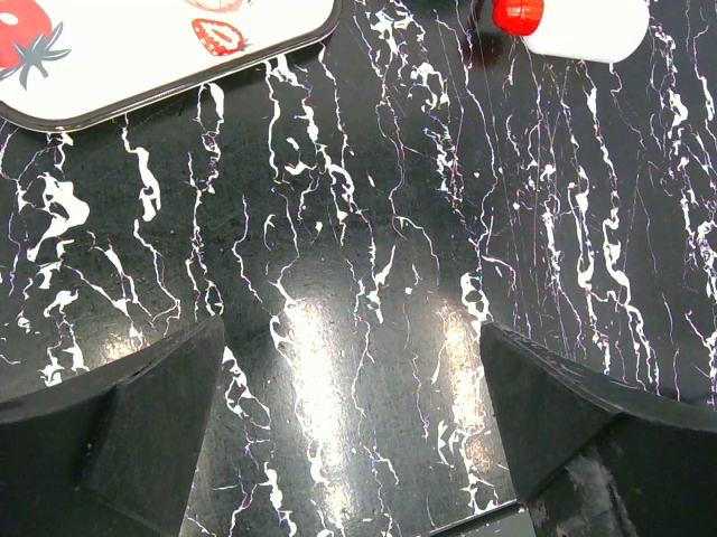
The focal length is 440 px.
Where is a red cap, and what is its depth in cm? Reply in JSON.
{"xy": [517, 17], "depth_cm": 37.8}
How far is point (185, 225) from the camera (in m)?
0.311
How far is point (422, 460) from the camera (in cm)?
35.2
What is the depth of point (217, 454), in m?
0.304
